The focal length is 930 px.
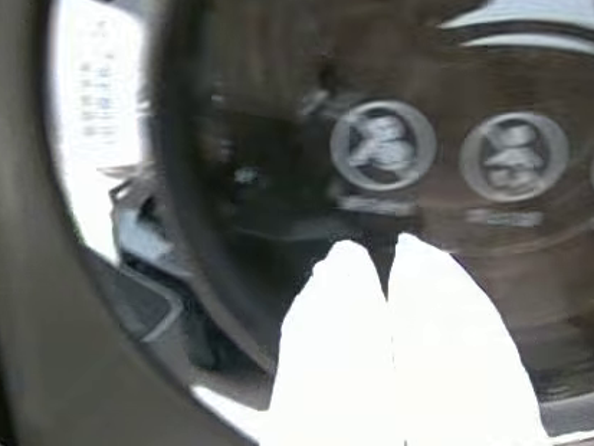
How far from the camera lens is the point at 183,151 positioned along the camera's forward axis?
0.54 metres

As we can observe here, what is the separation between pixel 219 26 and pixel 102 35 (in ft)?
0.21

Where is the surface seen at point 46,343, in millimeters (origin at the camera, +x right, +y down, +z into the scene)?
(-170, 82, 632)

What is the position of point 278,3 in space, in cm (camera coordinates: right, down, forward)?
(-1.0, -11.5, 50.5)

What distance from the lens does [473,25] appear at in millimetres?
505

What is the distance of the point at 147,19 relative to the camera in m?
0.51

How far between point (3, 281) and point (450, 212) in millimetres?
297

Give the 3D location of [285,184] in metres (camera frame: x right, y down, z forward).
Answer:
(-0.007, -0.021, 0.551)

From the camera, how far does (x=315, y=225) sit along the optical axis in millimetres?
560

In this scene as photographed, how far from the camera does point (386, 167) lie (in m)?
0.54

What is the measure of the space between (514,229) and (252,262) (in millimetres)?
157

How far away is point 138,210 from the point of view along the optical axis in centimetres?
55.4

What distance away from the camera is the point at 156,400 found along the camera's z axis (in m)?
0.63

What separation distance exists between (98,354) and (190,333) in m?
0.07

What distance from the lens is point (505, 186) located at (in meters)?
0.54

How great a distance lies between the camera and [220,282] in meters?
0.57

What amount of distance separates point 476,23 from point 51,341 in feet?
1.13
